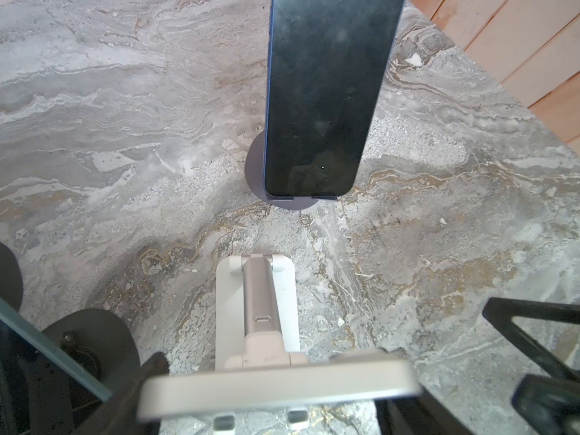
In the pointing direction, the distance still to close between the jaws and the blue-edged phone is 10cm.
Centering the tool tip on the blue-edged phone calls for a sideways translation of 4cm right.
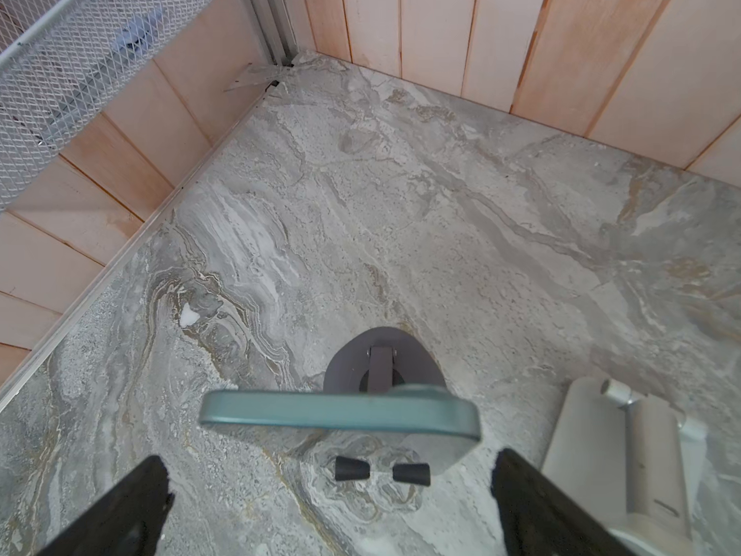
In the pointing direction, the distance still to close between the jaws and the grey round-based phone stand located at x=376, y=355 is 12cm.
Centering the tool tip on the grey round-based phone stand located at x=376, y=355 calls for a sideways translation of 4cm right.
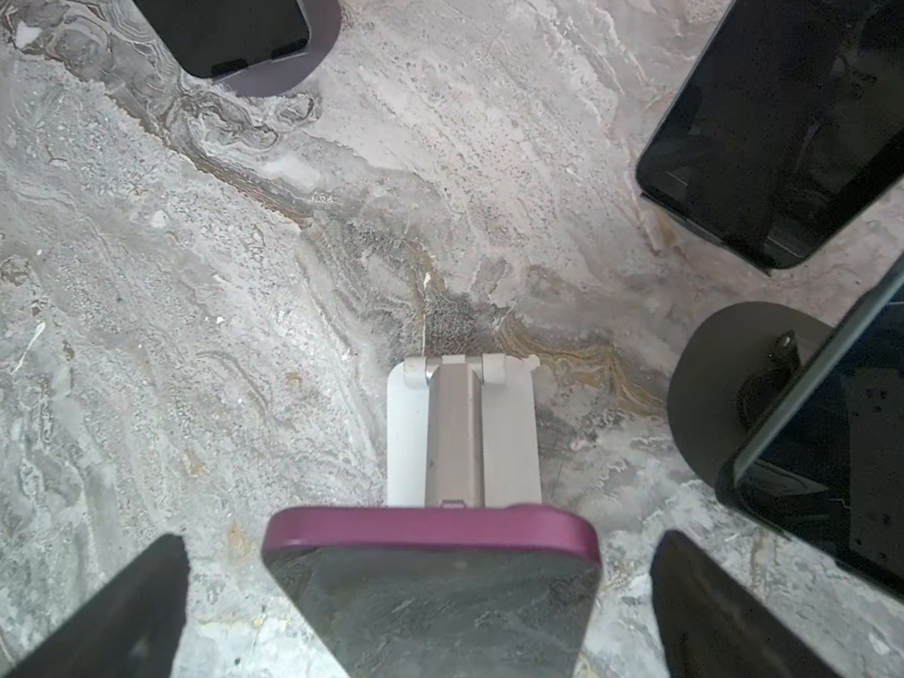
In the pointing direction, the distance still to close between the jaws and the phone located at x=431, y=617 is 1cm.
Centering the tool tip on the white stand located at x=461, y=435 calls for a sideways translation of 2cm right.
